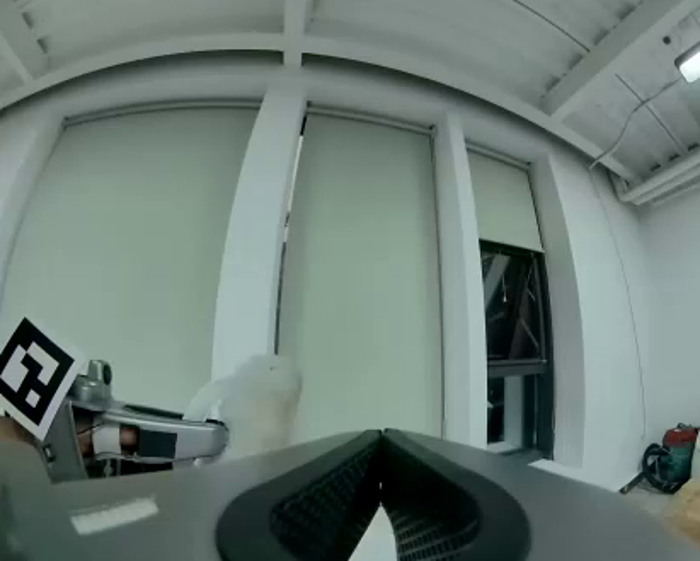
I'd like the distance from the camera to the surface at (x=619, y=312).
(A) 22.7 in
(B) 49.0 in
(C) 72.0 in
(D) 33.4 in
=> (B)
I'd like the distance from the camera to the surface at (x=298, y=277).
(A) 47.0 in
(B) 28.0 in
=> (A)
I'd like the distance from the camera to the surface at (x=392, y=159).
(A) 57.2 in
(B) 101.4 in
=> (A)
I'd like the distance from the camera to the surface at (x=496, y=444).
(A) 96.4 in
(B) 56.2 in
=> (B)
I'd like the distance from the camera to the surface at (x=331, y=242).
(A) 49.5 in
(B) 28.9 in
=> (A)
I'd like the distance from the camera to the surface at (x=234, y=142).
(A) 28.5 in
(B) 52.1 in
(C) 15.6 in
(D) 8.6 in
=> (B)
